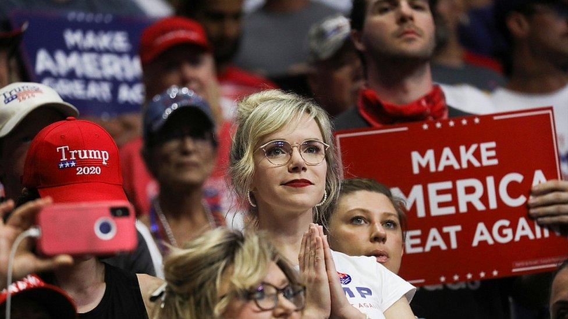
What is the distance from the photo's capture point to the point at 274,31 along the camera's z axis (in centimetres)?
1642

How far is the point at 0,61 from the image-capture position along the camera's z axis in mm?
11305

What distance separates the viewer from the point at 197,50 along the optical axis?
1373 centimetres

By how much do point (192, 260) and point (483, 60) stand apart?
10626mm

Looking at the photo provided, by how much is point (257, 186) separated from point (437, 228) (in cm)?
157

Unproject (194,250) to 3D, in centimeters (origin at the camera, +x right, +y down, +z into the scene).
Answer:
(-27, 28, 686)

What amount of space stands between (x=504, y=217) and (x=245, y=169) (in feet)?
5.93

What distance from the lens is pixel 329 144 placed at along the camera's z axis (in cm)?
840

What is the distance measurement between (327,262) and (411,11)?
12.2ft

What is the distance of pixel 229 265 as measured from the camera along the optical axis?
680 cm

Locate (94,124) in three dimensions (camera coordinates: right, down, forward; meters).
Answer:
(-0.69, -0.13, 8.12)

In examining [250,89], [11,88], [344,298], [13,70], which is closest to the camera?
[344,298]

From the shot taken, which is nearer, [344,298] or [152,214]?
[344,298]

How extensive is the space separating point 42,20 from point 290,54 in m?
2.65

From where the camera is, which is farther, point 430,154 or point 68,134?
point 430,154

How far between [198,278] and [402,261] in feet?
9.17

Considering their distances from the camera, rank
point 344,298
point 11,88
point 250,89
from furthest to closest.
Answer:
1. point 250,89
2. point 11,88
3. point 344,298

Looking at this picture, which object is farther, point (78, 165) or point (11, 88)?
point (11, 88)

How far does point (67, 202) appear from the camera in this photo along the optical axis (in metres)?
7.57

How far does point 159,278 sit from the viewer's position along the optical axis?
27.2 feet

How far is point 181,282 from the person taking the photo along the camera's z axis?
6.85 metres

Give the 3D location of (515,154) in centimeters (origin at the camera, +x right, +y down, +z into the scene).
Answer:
(100, -2, 970)

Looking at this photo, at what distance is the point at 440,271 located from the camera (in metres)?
9.51
